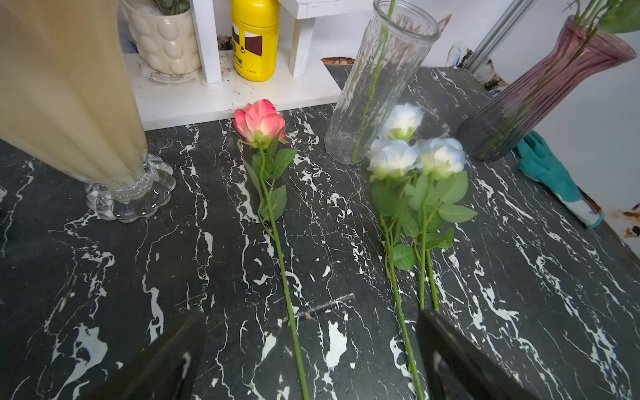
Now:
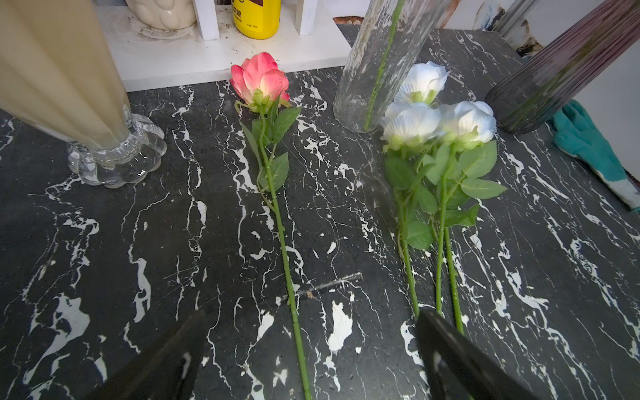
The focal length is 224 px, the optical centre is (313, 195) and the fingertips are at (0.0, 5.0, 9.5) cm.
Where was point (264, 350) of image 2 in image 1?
[268, 369]
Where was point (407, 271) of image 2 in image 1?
[394, 290]
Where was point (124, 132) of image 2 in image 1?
[141, 172]
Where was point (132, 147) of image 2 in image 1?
[145, 183]
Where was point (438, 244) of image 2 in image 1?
[420, 264]
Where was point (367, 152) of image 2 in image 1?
[356, 182]
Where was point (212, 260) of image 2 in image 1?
[219, 286]
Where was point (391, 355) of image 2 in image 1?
[382, 369]
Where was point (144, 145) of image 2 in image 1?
[155, 181]
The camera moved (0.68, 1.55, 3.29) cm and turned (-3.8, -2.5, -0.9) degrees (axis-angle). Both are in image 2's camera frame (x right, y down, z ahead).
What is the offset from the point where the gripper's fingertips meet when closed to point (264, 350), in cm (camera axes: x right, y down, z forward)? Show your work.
Same point in image 1: (268, 369)
Lens distortion: small
With the camera's turn undone = (268, 369) rotated by (3.8, 2.5, 0.9) degrees = (277, 345)
Shift in x = 277 - 264 = 13 px
Pixels from centre = 277 - 313 = -36 px
Depth = (focal length * move right - pixels from centre * move ahead) / shift = (224 * 0.68 - (-36) * 3.29) / 13 = (152.32 - (-118.44)) / 13 = 270.76 / 13 = 20.8 cm
Right of the camera: about -4.5 cm
Down from the camera: about 13.5 cm
Offset = (right, down, depth) - fingertips = (-4.5, 13.5, 20.8) - (0.0, 5.0, 9.5) = (-4.5, 8.5, 11.3) cm
Between the fingers? no
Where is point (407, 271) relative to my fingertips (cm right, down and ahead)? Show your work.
Same point in image 1: (394, 290)
Lens distortion: small
With the camera's turn undone = (394, 290) rotated by (3.8, 2.5, 0.9) degrees = (402, 276)
Shift in x = 402 - 407 = -5 px, too small to triangulate
Depth by eye: about 25.5 cm
Right of the camera: about 10.7 cm
Down from the camera: about 8.1 cm
Offset = (right, down, depth) - fingertips = (10.7, 8.1, 25.5) - (0.0, 5.0, 9.5) = (10.7, 3.1, 16.0) cm
Between the fingers? no
